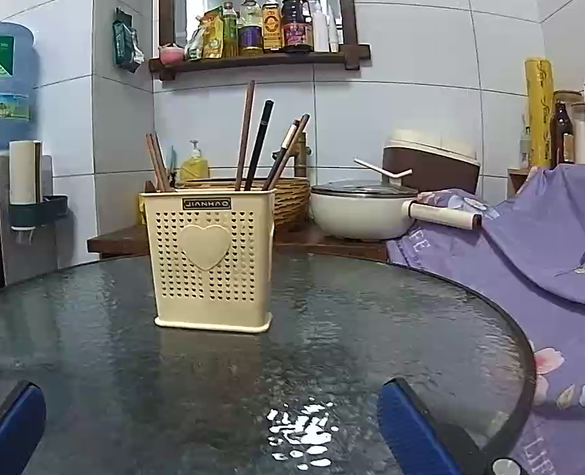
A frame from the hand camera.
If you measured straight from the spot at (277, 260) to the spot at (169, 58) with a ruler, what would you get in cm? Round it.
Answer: Roughly 91 cm in a straight line.
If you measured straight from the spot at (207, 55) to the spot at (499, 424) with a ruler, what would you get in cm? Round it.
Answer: Roughly 136 cm in a straight line.
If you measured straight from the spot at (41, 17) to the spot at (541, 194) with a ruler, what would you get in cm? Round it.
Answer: Roughly 160 cm in a straight line.
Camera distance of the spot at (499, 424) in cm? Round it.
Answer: Depth: 27 cm.
